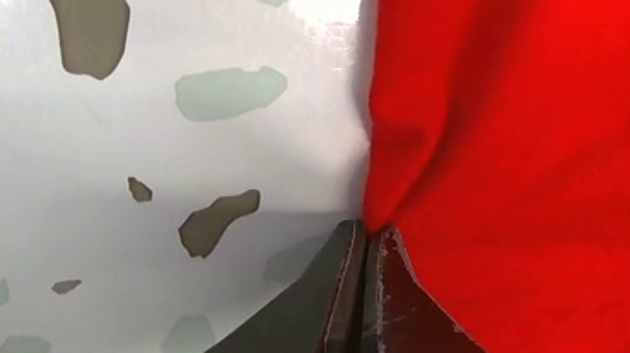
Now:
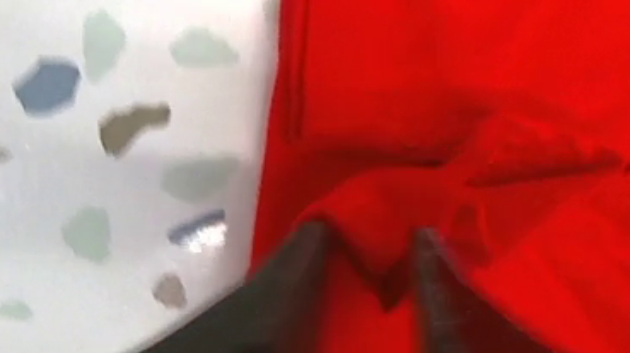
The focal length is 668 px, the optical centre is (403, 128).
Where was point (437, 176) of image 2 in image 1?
moved
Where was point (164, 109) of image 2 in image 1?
moved
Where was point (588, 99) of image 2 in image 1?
out of view
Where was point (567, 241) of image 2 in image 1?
out of view
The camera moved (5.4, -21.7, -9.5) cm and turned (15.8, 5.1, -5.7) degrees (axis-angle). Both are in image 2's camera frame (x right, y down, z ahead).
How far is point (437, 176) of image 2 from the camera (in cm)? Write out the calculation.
Same point in image 1: it moved, so can't triangulate
Depth by eye ≈ 19.8 cm
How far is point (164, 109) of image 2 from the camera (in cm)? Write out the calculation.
Same point in image 1: it moved, so can't triangulate
Depth by eye ≈ 17.8 cm
